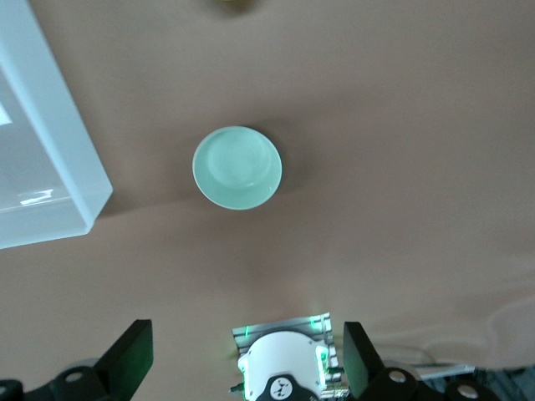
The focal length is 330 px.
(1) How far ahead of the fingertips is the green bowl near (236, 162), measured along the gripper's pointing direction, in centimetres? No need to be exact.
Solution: ~32cm
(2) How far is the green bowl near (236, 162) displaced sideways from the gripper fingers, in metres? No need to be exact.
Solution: 0.04m left
